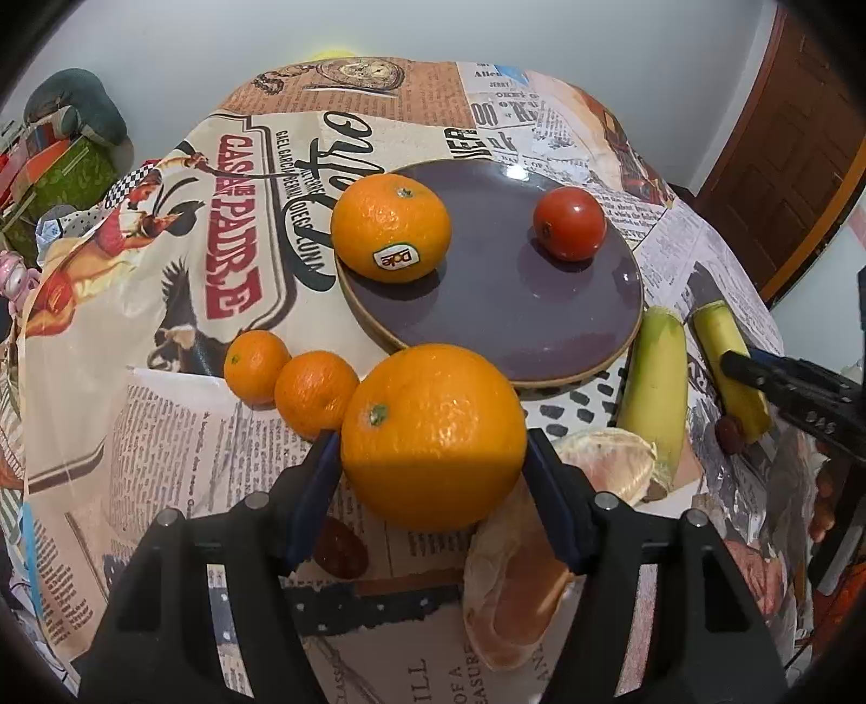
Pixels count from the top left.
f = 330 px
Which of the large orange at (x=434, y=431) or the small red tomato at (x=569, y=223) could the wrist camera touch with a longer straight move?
the small red tomato
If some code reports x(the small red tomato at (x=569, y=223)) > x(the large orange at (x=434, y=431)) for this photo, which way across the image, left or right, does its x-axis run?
right
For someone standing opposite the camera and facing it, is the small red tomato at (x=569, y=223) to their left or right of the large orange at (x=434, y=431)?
left
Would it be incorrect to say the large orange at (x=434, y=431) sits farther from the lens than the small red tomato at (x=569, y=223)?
yes
